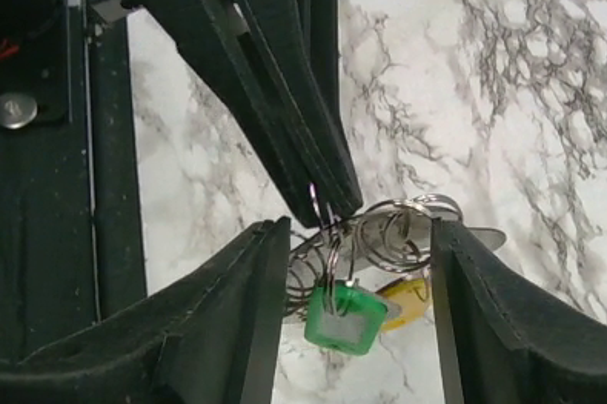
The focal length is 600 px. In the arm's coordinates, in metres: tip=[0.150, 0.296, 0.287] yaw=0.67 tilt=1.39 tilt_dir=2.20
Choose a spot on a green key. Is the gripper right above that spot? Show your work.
Green key: pixel (344, 321)
Spot straight below the gripper: (348, 251)
Offset right in the image ≈ 0.002 m
Offset up in the image ≈ -0.015 m
Image right, in the arm's axes = (cos(yaw), sin(yaw)) = (cos(0.67), sin(0.67)) = (0.784, 0.621)
Image up, in the arm's axes = (-sin(yaw), cos(yaw)) = (-0.621, 0.784)
Move = offset right × image right + offset up × image up = 0.002 × (0.784, 0.621) + (-0.015) × (-0.621, 0.784) = (0.011, -0.011) m
Goal = tip + move = (0.150, 0.296) + (0.011, -0.011) = (0.161, 0.285) m
Length of the move = √(0.011² + (-0.011)²) = 0.016 m
Lined up (within 0.02 m)? 0.016 < 0.02, so yes
